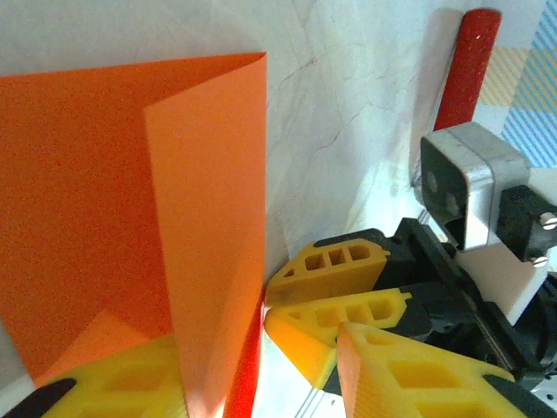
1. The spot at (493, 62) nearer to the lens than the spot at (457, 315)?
no
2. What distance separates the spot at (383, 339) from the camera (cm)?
The camera depth at the spot at (383, 339) is 7.9 centimetres.
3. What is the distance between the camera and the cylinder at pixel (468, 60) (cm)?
The camera is separated from the cylinder at pixel (468, 60) by 38.8 centimetres.
